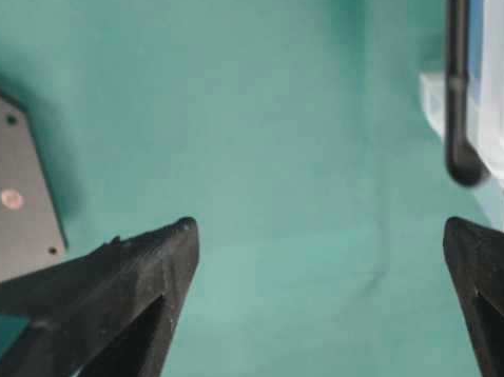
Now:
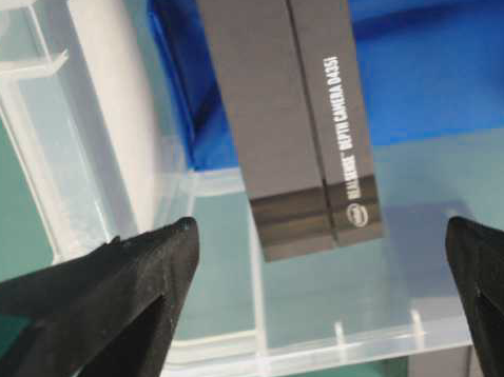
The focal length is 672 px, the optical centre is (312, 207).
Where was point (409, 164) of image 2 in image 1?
out of view
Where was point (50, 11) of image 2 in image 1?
out of view
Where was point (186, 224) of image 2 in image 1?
on the gripper
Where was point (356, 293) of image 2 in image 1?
out of view
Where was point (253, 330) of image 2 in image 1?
out of view
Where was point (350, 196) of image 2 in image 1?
out of view
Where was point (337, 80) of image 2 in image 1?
out of view
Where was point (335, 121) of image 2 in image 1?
out of view
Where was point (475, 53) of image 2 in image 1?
out of view
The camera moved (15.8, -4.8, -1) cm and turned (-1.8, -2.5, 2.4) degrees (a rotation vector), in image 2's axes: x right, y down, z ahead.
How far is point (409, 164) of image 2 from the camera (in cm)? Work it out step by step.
In image 1: out of view, so can't triangulate
Depth by eye ≈ 35.3 cm
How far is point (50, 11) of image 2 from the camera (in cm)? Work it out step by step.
In image 1: out of view, so can't triangulate
Depth by eye ≈ 19.6 cm
